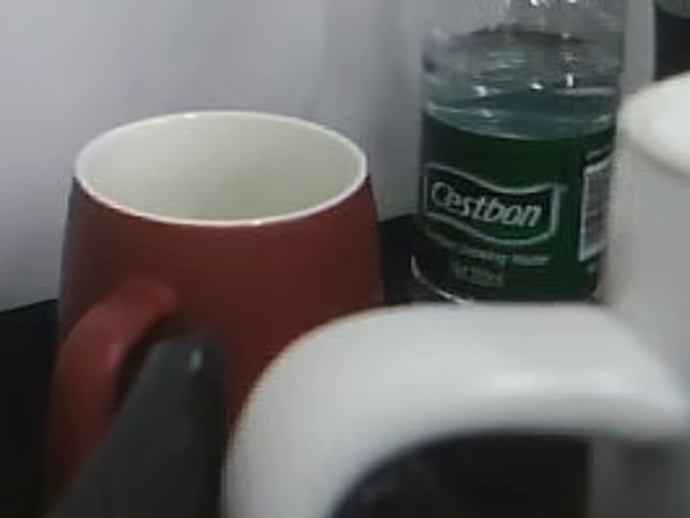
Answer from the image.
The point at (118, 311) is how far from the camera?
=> 163 millimeters, roughly.
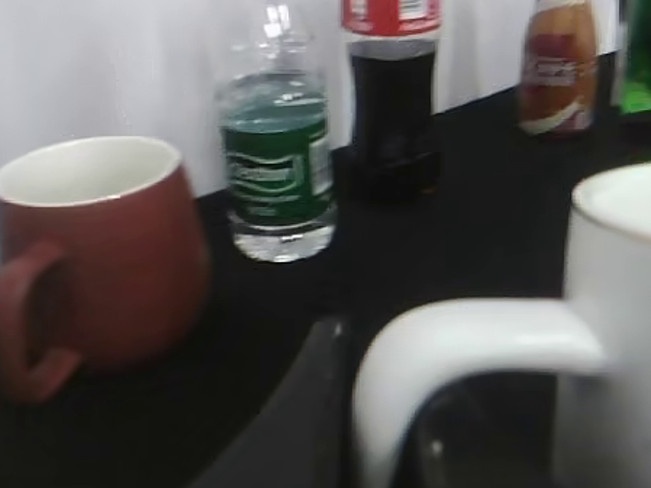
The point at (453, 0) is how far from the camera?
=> 302 millimeters, roughly.
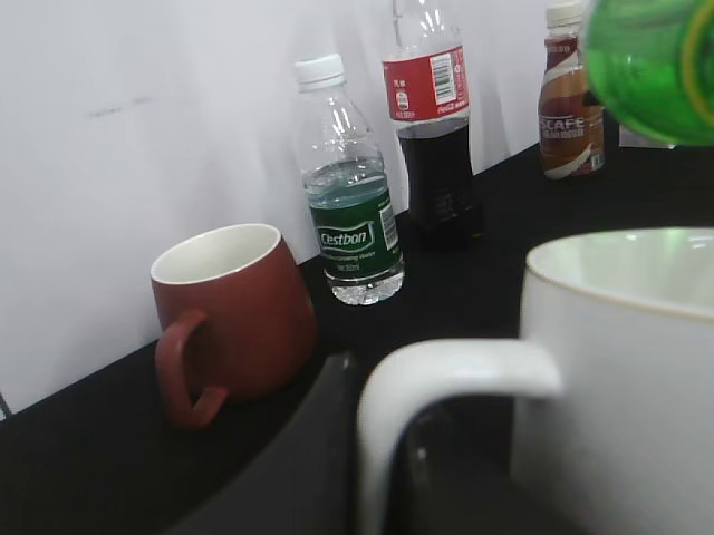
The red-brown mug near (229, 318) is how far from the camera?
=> 164 millimeters, roughly.
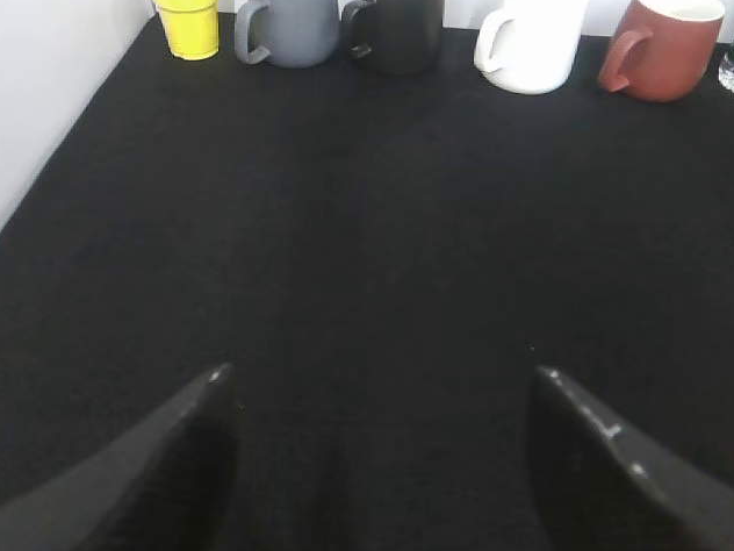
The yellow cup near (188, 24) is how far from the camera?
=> 499 millimeters, roughly.
